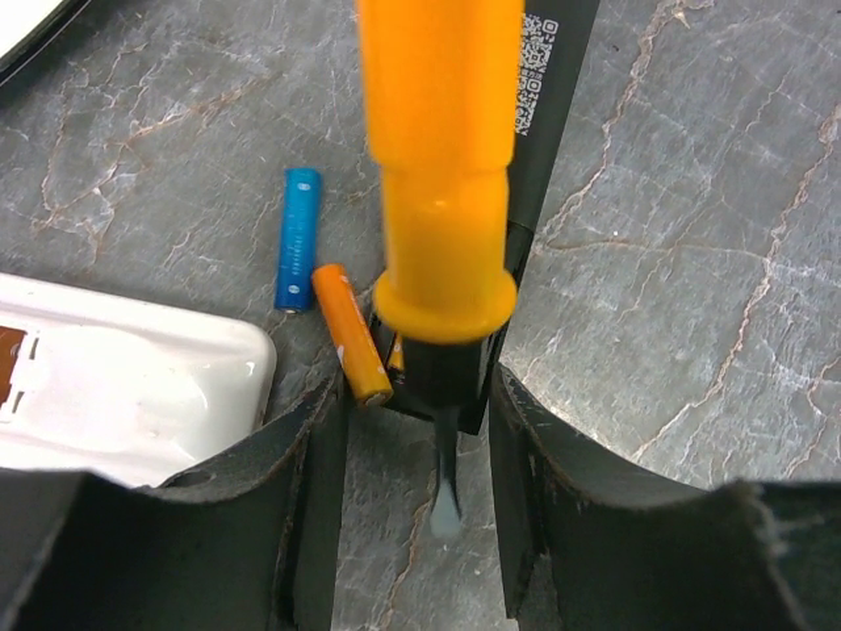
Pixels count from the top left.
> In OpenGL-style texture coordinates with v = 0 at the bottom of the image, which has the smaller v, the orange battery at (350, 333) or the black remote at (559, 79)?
the orange battery
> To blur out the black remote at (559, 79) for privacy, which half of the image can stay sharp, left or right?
left
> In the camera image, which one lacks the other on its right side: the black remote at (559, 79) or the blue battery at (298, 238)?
the black remote
